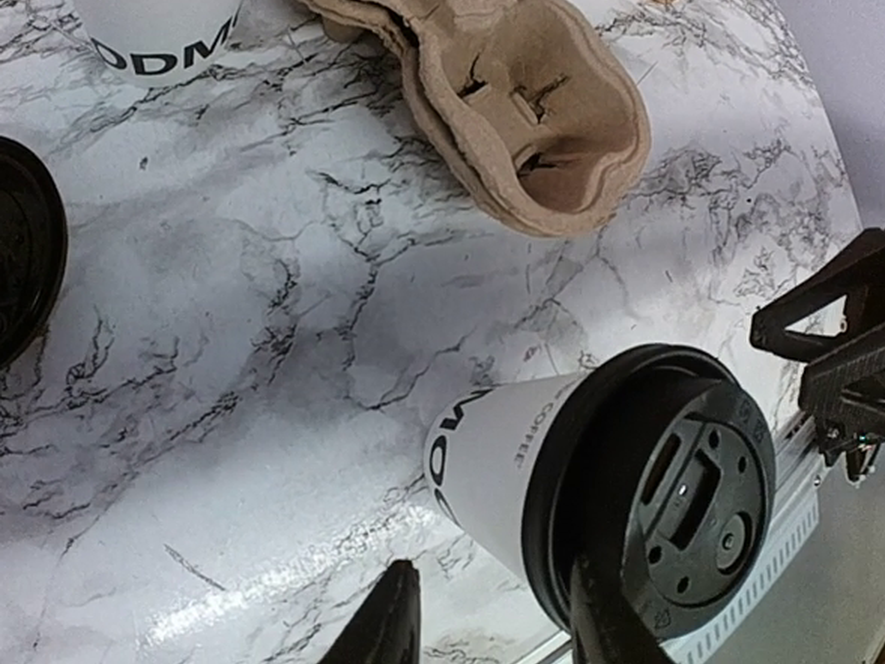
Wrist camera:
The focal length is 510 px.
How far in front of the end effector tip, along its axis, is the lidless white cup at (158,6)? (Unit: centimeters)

Roughly 7.9 centimetres.

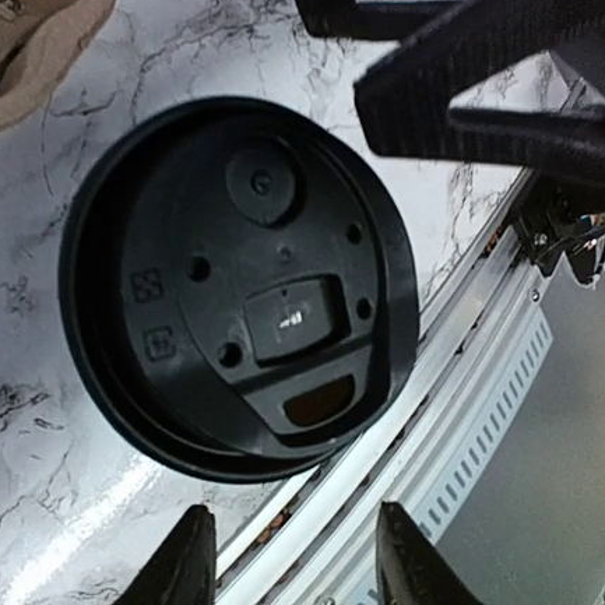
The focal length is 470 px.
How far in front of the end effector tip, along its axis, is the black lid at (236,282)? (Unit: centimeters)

Roughly 1.6 centimetres.

